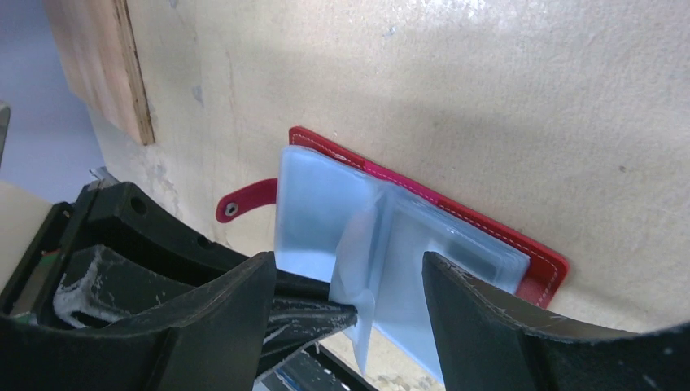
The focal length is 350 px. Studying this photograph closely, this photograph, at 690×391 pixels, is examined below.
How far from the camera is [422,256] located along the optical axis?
0.559ft

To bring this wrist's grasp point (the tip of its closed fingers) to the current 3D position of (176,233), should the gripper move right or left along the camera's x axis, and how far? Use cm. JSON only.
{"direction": "left", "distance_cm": 7.1}

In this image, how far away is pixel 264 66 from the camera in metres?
0.21

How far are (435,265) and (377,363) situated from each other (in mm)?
153

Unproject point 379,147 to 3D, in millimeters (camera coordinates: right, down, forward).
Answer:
(14, -26, 178)

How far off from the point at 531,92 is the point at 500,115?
1.3 centimetres

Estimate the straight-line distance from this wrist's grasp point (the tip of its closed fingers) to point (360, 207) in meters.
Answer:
0.04

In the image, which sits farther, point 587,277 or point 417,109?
point 417,109

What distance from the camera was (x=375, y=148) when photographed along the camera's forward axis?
18.0cm

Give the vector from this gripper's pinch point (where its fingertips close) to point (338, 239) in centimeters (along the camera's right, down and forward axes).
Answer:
(-0.6, -0.4, 5.9)

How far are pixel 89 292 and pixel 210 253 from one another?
54 millimetres

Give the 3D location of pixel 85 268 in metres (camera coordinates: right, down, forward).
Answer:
(-0.081, 0.021, 0.106)

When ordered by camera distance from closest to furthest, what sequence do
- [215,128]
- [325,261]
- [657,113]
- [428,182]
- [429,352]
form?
[657,113]
[428,182]
[429,352]
[325,261]
[215,128]

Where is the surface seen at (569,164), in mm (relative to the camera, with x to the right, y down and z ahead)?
(77, -13, 124)

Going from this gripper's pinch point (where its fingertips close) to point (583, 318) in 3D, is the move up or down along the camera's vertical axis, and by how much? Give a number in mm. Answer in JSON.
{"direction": "down", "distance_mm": 21}

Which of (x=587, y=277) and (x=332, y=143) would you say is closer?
(x=587, y=277)

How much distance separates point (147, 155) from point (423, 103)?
36.8 centimetres

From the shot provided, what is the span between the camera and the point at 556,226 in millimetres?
134

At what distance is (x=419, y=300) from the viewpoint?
182 mm

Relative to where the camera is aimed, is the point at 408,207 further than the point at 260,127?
No

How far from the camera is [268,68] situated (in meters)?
0.21

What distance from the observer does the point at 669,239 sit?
0.11m

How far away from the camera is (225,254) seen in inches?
6.35

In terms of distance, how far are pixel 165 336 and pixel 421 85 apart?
13.1 centimetres

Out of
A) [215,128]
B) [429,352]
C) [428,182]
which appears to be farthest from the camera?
[215,128]

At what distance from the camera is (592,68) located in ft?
0.36

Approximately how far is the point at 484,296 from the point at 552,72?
0.08 meters
